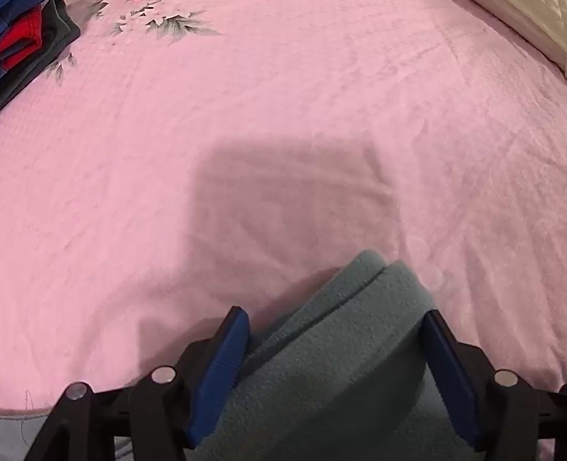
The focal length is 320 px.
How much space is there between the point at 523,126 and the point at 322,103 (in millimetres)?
146

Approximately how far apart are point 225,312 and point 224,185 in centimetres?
5.9

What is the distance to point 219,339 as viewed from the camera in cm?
9.6

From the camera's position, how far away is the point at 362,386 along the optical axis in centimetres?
10.0

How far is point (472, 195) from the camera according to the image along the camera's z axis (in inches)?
5.80

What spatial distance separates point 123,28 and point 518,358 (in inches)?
13.69

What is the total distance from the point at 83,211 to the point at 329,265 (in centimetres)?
12.9

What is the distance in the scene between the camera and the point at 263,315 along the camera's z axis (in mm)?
126

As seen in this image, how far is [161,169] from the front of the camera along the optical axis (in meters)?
0.15

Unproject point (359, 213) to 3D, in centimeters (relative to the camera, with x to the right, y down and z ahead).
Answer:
(3.5, -0.8, 14.3)

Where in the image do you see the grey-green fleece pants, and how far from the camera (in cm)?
(332,401), 9.9 cm

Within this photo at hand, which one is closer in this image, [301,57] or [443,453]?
[443,453]

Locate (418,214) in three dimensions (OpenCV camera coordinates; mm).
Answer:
(64, -8, 143)

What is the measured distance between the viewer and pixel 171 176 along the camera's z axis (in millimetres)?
153

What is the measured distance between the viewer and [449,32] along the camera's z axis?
223 mm

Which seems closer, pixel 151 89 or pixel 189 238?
pixel 189 238

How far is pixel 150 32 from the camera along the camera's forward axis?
0.666 feet

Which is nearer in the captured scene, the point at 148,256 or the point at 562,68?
the point at 148,256
